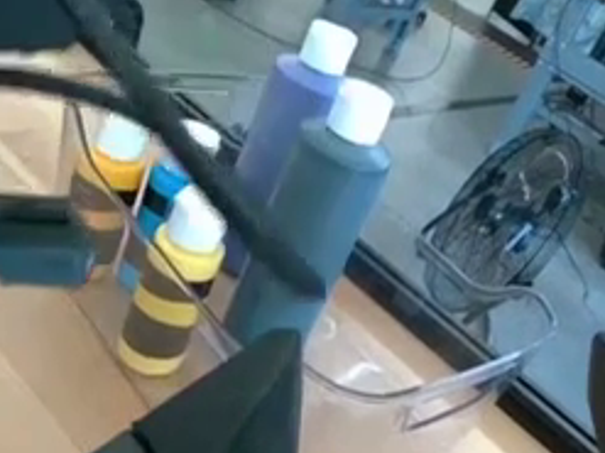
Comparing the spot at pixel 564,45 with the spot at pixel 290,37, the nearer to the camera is the spot at pixel 564,45.
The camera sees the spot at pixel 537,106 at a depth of 320 centimeters.
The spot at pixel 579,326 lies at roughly 234 centimeters from the camera.
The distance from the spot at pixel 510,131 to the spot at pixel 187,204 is 298 centimeters.
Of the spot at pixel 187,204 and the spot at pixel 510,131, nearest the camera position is the spot at pixel 187,204.
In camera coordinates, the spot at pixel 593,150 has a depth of 321 centimeters.
